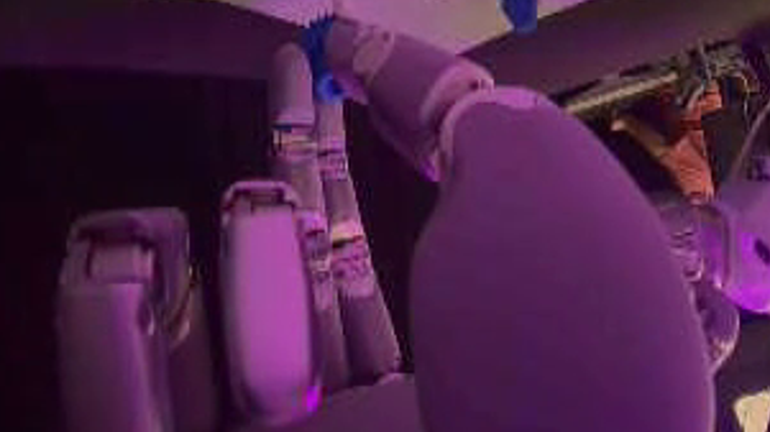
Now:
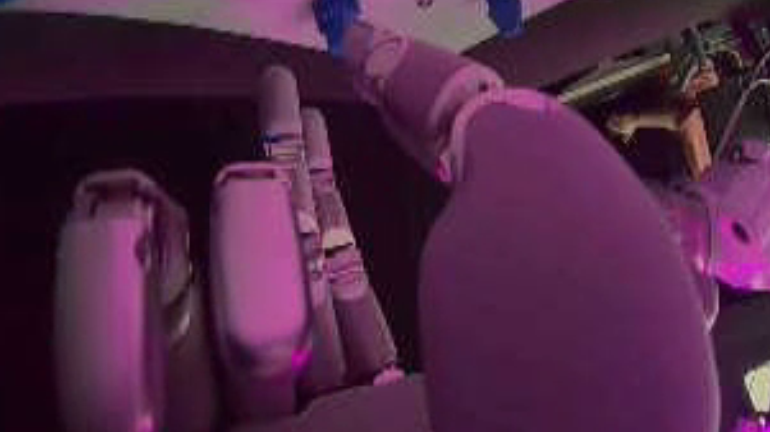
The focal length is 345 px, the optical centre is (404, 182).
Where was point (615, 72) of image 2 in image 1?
[619, 88]
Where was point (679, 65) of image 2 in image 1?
[684, 85]
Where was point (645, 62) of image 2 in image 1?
[649, 81]
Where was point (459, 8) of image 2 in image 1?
out of view
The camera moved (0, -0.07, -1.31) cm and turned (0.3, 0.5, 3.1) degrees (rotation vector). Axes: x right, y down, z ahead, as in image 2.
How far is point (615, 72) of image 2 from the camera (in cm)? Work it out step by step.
Same point in image 1: (619, 88)
Lens distortion: too large to triangulate
Depth by eye: about 133.9 cm
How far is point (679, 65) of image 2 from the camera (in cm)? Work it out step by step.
Same point in image 1: (684, 85)
Lens distortion: too large to triangulate
Depth by eye: about 110.3 cm
